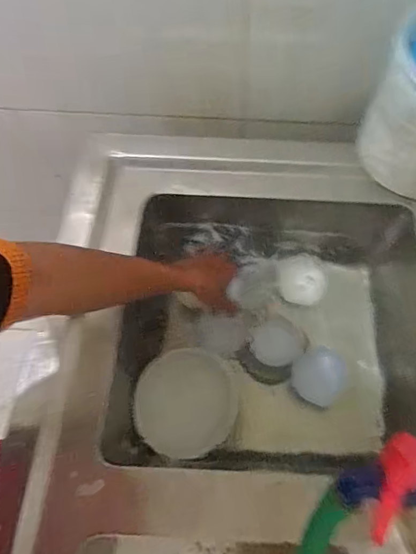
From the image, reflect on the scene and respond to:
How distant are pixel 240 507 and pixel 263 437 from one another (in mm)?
323

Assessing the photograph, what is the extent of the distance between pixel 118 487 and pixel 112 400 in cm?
13.7

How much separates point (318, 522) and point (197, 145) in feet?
1.616

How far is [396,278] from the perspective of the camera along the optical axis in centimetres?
67.3

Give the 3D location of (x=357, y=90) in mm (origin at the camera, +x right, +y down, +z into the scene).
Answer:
(237, -297, 597)

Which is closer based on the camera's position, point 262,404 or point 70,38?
point 70,38

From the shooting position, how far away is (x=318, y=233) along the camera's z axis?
688 mm

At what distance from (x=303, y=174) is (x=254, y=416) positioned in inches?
18.08

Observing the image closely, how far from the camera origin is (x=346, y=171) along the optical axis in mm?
579

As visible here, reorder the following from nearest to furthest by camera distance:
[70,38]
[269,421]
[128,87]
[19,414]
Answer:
[19,414] < [70,38] < [128,87] < [269,421]

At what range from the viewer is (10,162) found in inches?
33.13

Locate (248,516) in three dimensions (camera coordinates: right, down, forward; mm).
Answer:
(46, 248, 464)

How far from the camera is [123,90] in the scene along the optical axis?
0.662m

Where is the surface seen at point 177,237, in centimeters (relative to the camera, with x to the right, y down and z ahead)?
(-4.8, -6.9, 69.3)

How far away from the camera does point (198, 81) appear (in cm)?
62.6

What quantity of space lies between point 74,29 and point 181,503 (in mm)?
627

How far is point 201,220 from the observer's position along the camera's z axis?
2.242 ft

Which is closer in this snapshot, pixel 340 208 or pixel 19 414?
pixel 19 414

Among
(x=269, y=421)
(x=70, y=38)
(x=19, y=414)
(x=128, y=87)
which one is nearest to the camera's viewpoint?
(x=19, y=414)

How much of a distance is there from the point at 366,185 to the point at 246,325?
29.0 centimetres

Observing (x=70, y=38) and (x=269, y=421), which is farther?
(x=269, y=421)

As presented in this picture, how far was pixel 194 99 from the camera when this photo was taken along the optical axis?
0.664 metres

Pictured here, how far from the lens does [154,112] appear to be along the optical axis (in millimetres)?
698
